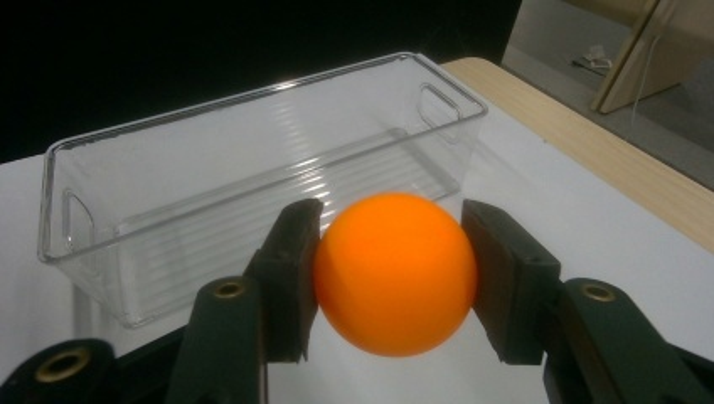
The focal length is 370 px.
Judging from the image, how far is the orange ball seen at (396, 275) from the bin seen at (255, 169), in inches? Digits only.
9.8
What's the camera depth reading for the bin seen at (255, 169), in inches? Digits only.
11.8
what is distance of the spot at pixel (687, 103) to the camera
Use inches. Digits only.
62.2
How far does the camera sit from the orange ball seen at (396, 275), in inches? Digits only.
2.9
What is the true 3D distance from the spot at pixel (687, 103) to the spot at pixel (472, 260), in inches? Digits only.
82.8
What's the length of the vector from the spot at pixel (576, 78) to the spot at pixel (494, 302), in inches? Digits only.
80.5
